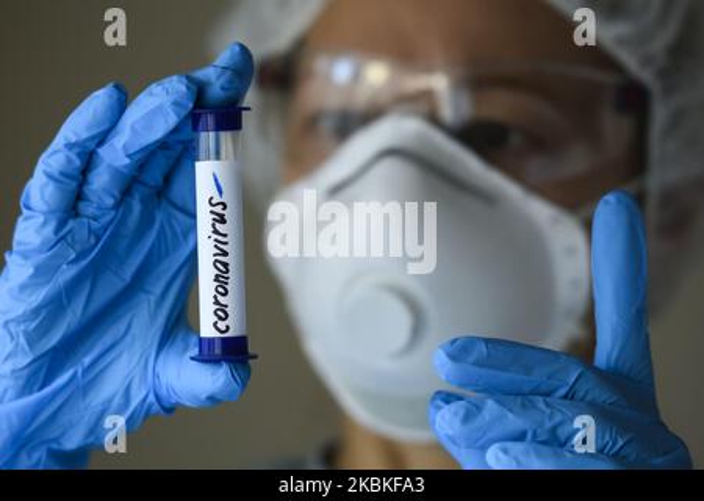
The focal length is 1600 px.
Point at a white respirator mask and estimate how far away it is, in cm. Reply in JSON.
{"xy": [432, 274], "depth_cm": 67.0}
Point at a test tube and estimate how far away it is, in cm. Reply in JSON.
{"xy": [221, 235], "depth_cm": 50.7}
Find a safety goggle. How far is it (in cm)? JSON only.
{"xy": [479, 110], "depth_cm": 70.1}
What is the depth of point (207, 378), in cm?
51.7
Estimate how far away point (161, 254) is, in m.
0.56
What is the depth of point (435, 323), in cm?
66.9
